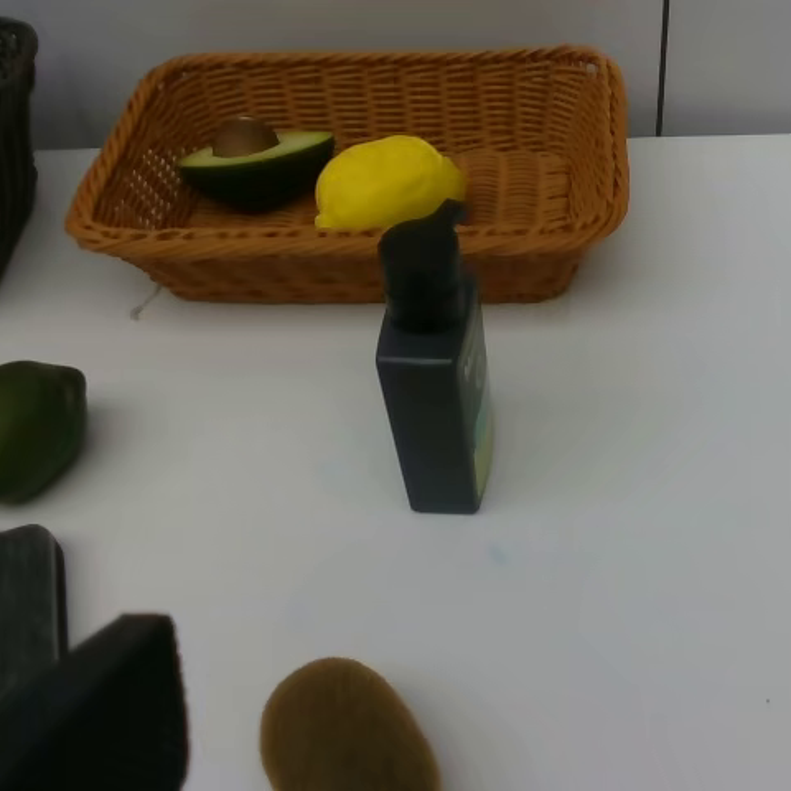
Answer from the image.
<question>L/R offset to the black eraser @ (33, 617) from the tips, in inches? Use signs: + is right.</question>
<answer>-8.1</answer>
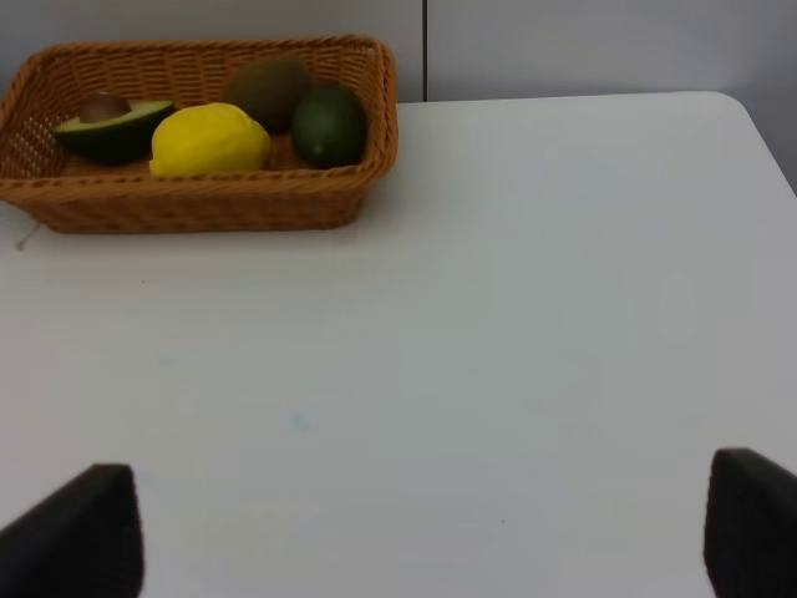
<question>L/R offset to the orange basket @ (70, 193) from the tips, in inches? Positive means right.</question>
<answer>-8.5</answer>
